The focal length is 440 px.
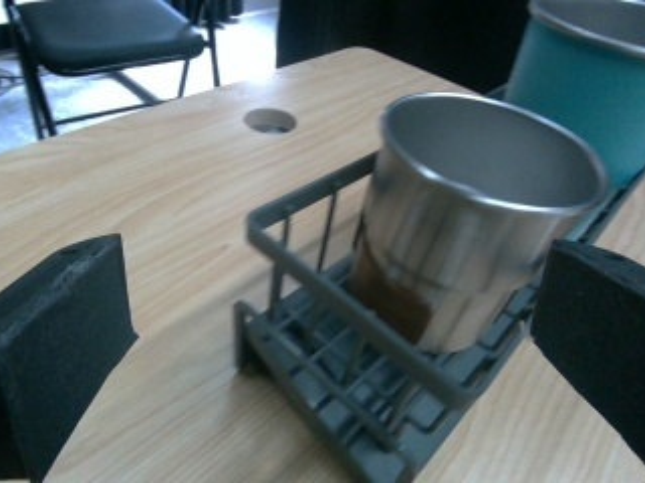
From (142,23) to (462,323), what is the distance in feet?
3.519

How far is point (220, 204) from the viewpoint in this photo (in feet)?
1.013

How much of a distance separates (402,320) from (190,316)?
0.398 ft

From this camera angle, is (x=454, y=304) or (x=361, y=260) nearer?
(x=454, y=304)

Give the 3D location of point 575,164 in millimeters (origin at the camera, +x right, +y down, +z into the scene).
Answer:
(92, -28, 166)

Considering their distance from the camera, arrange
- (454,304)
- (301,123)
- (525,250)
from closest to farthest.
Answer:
(525,250), (454,304), (301,123)

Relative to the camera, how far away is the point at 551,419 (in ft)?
0.746

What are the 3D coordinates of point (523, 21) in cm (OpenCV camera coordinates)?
(50.9, -56.4, 114.9)

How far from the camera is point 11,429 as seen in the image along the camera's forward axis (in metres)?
0.058

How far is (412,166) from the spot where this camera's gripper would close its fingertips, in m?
0.046

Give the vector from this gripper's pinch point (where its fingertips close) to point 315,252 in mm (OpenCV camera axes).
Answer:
(-7, 1, 177)

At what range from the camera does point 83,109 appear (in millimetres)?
1415

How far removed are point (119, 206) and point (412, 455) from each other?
0.243 m

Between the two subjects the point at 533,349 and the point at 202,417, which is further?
the point at 533,349

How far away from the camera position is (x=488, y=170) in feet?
0.636

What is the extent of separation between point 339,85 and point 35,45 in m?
0.724

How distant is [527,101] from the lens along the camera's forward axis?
201 mm

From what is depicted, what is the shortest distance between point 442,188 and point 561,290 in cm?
5.1

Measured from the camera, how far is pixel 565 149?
0.171m

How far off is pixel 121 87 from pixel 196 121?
55.83 inches

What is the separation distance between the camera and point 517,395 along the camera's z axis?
23.4 centimetres

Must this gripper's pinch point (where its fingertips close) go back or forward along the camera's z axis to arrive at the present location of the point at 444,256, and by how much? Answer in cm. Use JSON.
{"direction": "forward", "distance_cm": 3.5}

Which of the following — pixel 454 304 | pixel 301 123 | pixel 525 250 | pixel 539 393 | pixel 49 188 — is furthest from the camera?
pixel 301 123

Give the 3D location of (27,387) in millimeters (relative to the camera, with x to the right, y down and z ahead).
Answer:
(-43, 21, 60)

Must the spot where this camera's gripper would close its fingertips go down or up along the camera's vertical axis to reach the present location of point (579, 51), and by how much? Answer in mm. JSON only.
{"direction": "up", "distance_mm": 80}

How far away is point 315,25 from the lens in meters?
1.329
